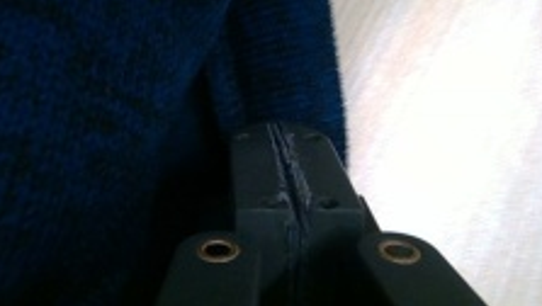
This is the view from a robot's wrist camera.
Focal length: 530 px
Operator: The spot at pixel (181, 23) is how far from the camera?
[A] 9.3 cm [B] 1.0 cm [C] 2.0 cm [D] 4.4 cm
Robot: A
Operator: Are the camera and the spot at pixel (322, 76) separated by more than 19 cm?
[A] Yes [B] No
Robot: B
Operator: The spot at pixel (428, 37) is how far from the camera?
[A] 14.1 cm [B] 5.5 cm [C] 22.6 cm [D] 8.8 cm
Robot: A
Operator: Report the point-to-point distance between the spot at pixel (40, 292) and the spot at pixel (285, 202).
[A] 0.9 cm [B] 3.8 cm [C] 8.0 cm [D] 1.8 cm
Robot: B
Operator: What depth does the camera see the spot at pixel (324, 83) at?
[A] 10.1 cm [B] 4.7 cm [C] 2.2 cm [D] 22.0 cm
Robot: A
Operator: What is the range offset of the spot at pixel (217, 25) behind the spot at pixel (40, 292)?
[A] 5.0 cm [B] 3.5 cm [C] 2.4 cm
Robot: C
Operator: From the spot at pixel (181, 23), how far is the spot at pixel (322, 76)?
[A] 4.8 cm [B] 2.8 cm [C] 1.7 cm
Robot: B
